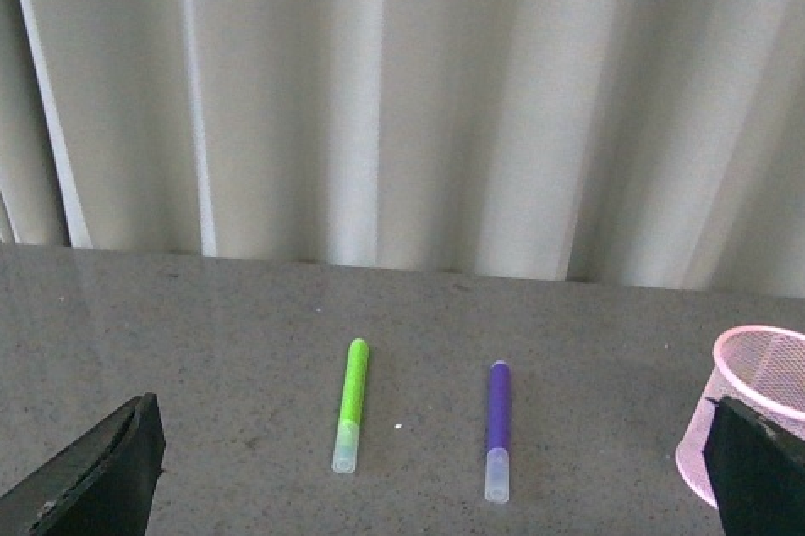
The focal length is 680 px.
**Question:** The gripper tips — how far from the purple pen seen at (x=496, y=474)?
**Answer:** 14.5 inches

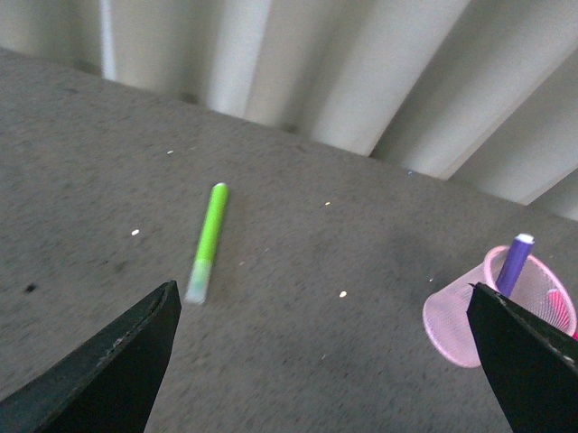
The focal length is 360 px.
**Question:** The gripper tips — how far from the purple pen seen at (x=522, y=244)?
**Answer:** 11.5 inches

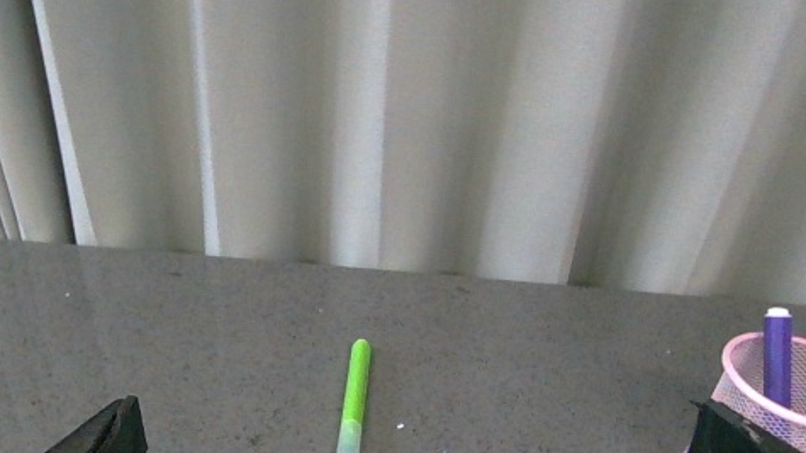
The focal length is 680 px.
**Question:** The gripper tips — how far from the purple pen seen at (x=778, y=318)?
**Answer:** 16.6 inches

